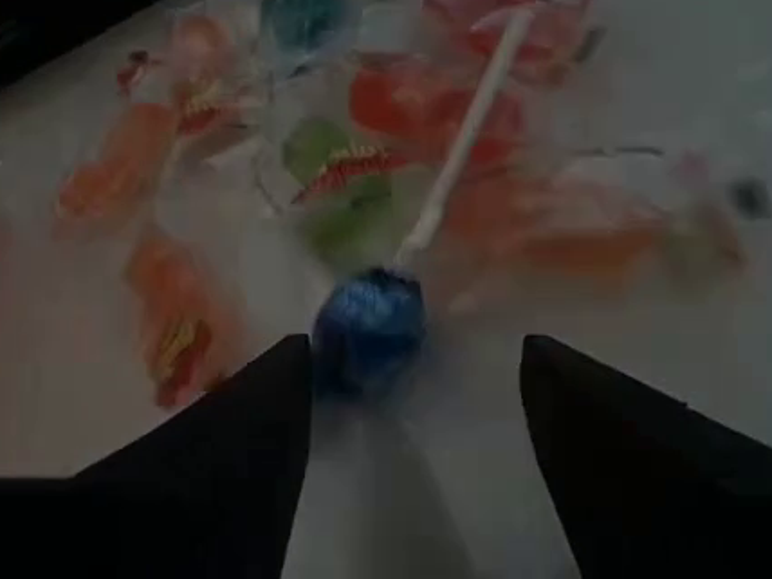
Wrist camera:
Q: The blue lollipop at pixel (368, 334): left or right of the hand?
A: left
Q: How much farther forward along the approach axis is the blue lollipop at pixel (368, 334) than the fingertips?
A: about 0.2 in
